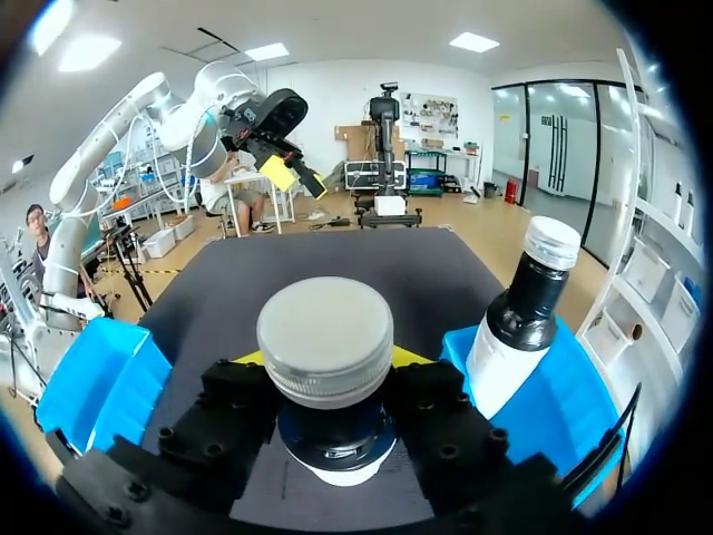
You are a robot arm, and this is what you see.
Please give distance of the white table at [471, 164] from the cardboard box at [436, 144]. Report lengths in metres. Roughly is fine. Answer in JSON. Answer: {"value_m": 0.81}
